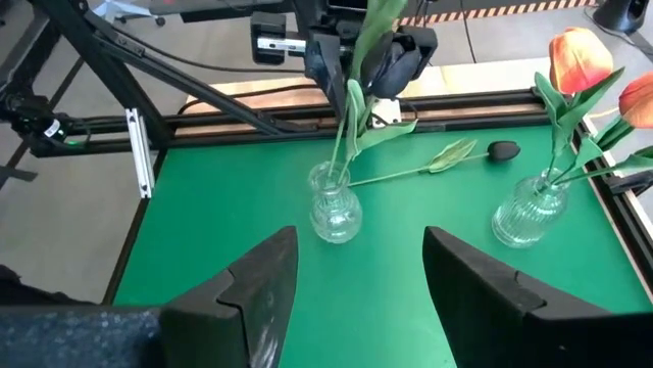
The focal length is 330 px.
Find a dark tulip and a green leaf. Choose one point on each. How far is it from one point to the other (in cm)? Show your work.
Dark tulip: pixel (504, 149), depth: about 51.6 cm
Green leaf: pixel (456, 151), depth: about 54.9 cm
Difference in the image plane: about 6.3 cm
Depth difference = 54.9 - 51.6 = 3.3 cm
Total distance = sqrt(difference in the image plane^2 + depth difference^2) = sqrt(6.3^2 + 3.3^2) = 7.1 cm
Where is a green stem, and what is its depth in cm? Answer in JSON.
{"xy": [424, 168], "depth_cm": 53.9}
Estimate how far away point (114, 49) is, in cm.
45.1
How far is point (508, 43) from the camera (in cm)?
207.5
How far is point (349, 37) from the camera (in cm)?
31.7
